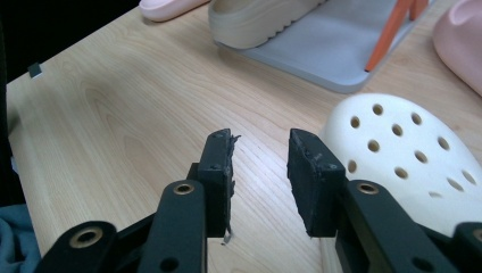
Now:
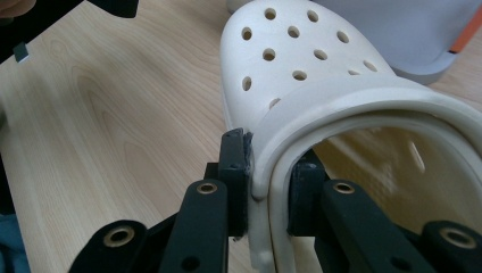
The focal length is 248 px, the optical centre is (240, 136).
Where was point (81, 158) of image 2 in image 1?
[86, 150]
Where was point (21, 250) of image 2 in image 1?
[26, 225]
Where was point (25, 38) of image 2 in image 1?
[38, 60]
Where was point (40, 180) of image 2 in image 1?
[48, 168]
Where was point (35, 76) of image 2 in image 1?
[47, 89]
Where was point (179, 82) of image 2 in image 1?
[172, 92]
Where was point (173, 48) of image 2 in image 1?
[168, 68]
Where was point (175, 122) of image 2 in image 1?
[168, 121]
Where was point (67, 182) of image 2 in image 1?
[73, 168]
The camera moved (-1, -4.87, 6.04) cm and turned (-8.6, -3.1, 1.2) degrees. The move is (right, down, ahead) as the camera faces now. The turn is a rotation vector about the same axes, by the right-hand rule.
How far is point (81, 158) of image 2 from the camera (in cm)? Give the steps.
Match in image 1: (86, 150)
Lens distortion: small
Without the rotation = (86, 150) rotated by (8.6, 3.1, -1.2) degrees = (104, 116)
Shift in y = 116 - 158 = -42 px
Pixels from centre = 116 - 136 = -20 px
Depth = (focal length * move down - pixels from centre * move ahead) / shift = (248 * (-4.87) - (-20) * 6.04) / (-42) = (-1207.76 - (-120.8)) / (-42) = -1086.96 / (-42) = 25.9 cm
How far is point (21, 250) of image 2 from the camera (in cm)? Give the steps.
Match in image 1: (26, 225)
Lens distortion: small
Without the rotation = (26, 225) rotated by (8.6, 3.1, -1.2) degrees = (58, 186)
Shift in y = 186 - 250 = -64 px
Pixels from centre = 186 - 136 = 50 px
Depth = (focal length * move down - pixels from centre * move ahead) / shift = (248 * (-4.87) - 50 * 6.04) / (-64) = (-1207.76 - 302) / (-64) = -1509.76 / (-64) = 23.6 cm
